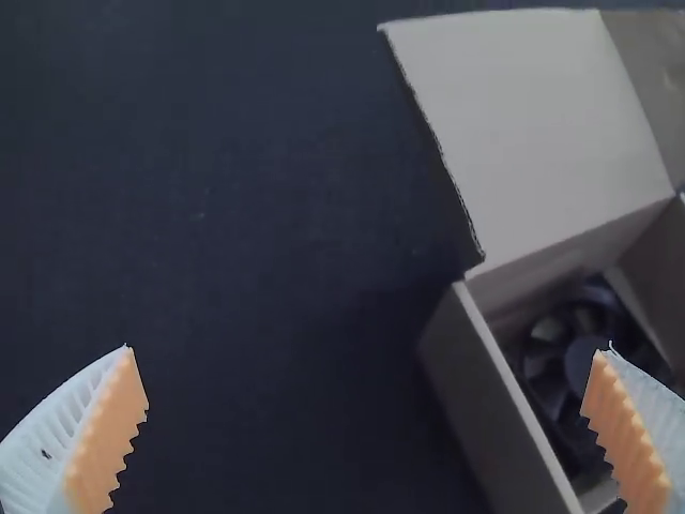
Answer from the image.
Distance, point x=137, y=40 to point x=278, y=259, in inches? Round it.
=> 10
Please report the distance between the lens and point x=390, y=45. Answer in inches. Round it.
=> 11
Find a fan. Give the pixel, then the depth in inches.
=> x=566, y=369, 13 in
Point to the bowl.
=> can't see any bowl
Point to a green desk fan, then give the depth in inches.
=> no green desk fan in view
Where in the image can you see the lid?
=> x=535, y=119
